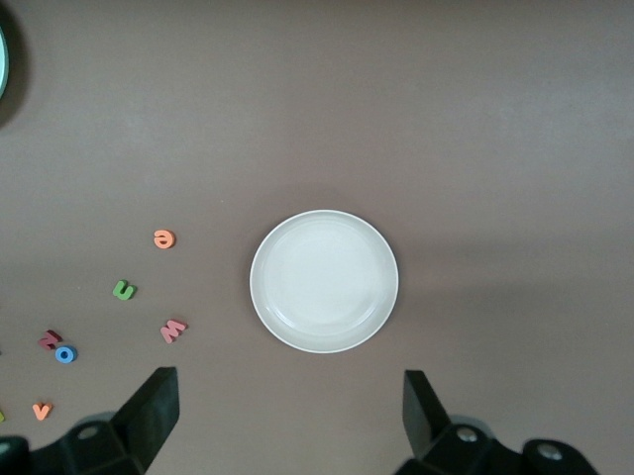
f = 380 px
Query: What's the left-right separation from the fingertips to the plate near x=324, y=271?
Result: 2.1 centimeters to the right.
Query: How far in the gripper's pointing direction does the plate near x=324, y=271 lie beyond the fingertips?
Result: Approximately 36.4 centimeters.
